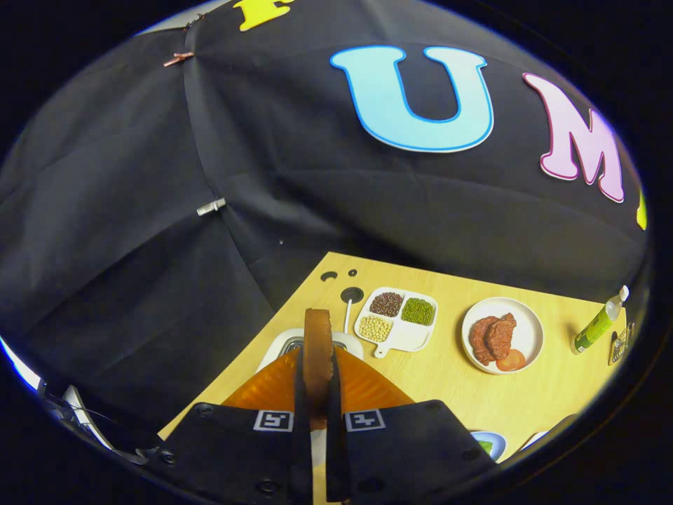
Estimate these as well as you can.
Relative to the camera, point (442, 284) sits at a depth of 531mm.
The distance between the lens and point (395, 305) is 482mm.
The camera is separated from point (405, 416) by 60mm.
Seen from the camera, point (321, 307) lies at a depth of 526mm.
Judging by eye, point (137, 203) is 458mm from the camera.
Of point (306, 273) and point (456, 147), nearest the camera position is point (456, 147).
